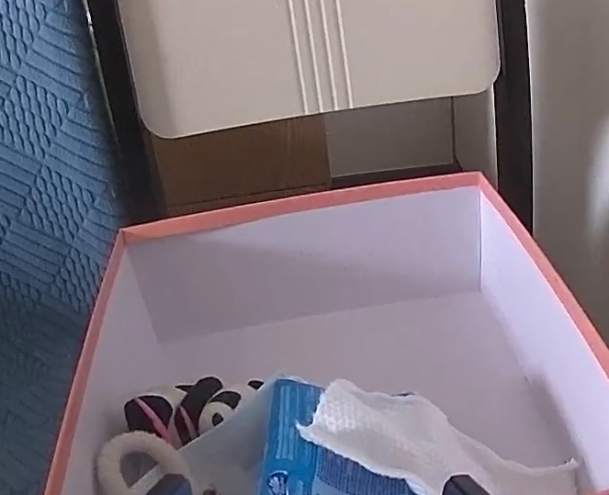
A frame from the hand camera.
Relative to the camera, the spot at (556, 450) sits at a depth of 407 millimeters.
The camera sees the spot at (417, 381) at a depth of 492 millimeters.
The straight-line distance between the spot at (556, 450) and the spot at (273, 106) is 323 millimeters.
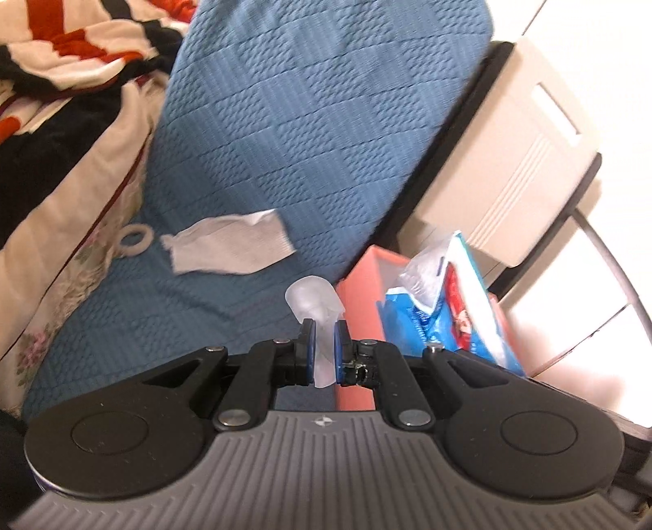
Relative to the camera, the spot at (203, 314) sits at a depth of 382 millimeters.
The camera sees the spot at (576, 327) at a depth of 442 millimeters.
The straight-line distance between the spot at (377, 211) and the spot at (89, 226) is 396 millimeters.
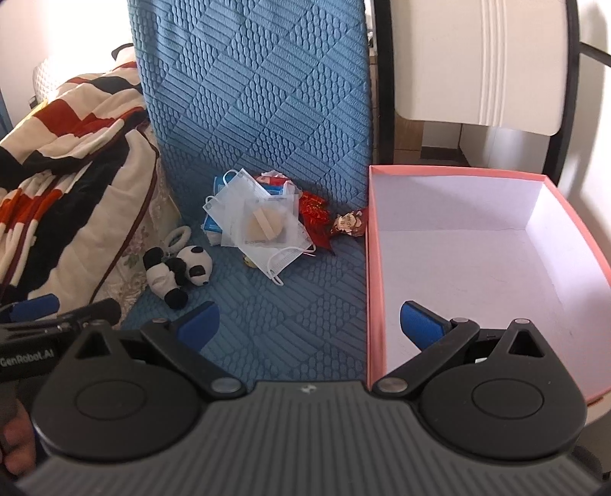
Relative to the camera, the spot at (304, 23) sits at a depth of 267 millimeters.
The camera sees the spot at (529, 193) at a depth of 340 millimeters.
The straight-line distance between the spot at (165, 430) and the spot at (414, 29) is 389 millimeters.
